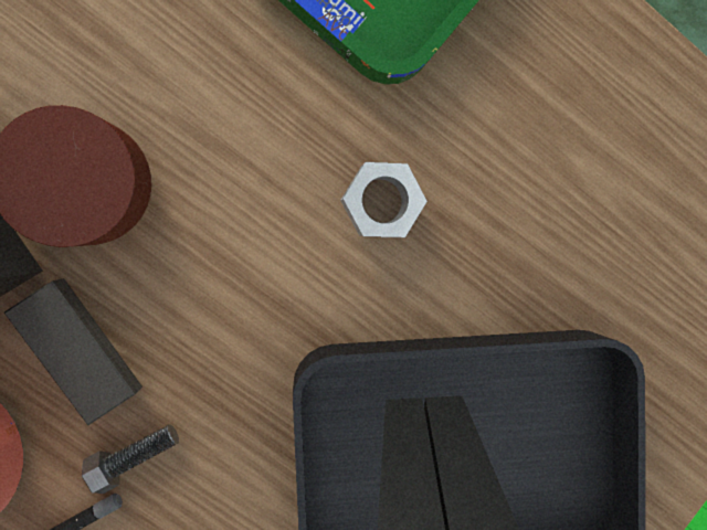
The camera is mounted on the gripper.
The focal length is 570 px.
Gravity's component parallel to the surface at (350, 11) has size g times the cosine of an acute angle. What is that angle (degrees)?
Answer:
90°
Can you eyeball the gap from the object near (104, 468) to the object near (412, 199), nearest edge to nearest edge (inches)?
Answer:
4.8 inches
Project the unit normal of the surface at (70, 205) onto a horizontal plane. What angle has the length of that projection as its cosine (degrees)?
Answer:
90°
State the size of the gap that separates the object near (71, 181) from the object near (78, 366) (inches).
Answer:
0.6 inches
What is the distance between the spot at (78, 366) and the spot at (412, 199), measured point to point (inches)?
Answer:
6.3 inches
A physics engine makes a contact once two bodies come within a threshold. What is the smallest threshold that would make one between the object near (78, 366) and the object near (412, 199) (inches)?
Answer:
4.8 inches
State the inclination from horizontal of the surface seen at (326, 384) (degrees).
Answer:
0°
